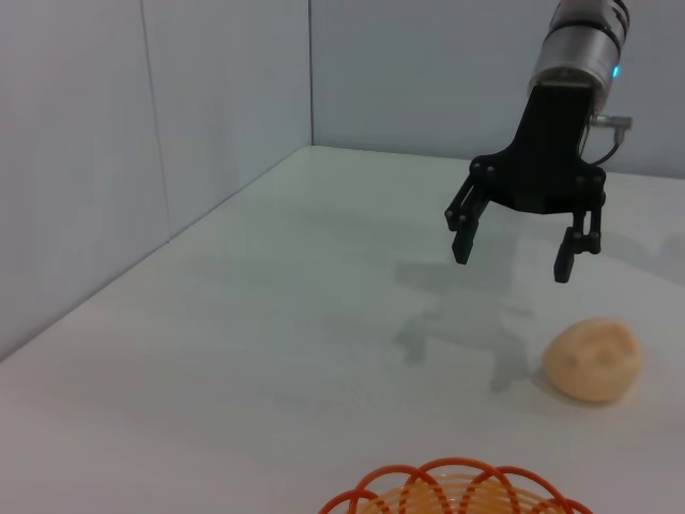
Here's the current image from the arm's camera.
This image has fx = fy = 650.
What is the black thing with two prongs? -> It is a two-fingered gripper on the end of a robot arm.
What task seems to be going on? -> Probably picking up food and placing it
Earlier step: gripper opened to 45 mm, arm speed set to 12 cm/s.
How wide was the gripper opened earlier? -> 45 mm
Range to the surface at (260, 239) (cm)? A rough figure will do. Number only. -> 69
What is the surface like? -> It is a plain white tabletop with pale walls or panels behind it.
